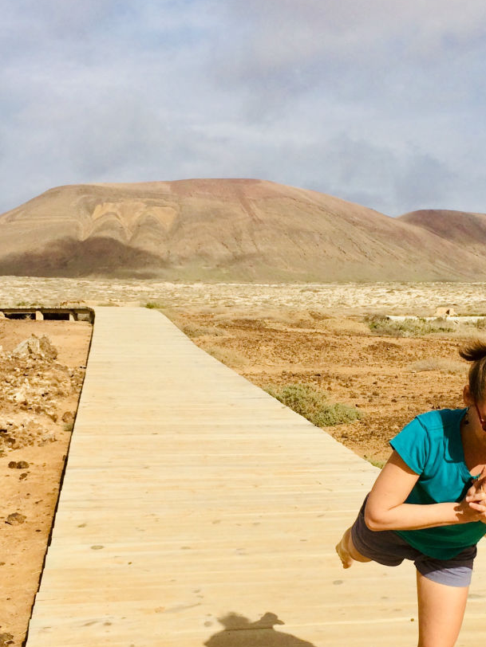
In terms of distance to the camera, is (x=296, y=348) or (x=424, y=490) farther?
(x=296, y=348)

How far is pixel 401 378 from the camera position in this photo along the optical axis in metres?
15.3

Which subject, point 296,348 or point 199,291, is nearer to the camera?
point 296,348

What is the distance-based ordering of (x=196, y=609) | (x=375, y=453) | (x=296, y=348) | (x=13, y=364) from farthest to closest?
(x=296, y=348)
(x=13, y=364)
(x=375, y=453)
(x=196, y=609)

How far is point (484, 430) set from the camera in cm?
196

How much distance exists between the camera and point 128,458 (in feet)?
21.8

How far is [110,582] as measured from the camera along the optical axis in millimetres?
4012

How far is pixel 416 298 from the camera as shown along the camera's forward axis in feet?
155

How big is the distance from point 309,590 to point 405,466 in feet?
6.71

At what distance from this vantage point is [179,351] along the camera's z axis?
598 inches

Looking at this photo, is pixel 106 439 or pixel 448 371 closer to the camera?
pixel 106 439

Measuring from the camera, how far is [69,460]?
655cm

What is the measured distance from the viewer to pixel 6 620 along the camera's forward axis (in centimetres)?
454

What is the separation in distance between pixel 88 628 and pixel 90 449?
3538 millimetres

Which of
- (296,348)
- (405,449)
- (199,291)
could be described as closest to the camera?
(405,449)

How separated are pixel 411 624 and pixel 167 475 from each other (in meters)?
2.96

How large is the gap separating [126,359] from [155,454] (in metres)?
7.06

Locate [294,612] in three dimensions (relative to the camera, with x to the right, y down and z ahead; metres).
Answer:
(0.24, 1.39, 3.59)

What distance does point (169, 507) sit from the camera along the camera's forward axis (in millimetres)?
5282

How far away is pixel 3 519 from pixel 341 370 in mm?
11237

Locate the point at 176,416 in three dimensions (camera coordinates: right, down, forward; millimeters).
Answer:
(-724, 1034, 8520)

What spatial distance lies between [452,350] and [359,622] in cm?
1768

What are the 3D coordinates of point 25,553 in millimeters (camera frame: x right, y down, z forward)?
(-1580, 1688, 5653)
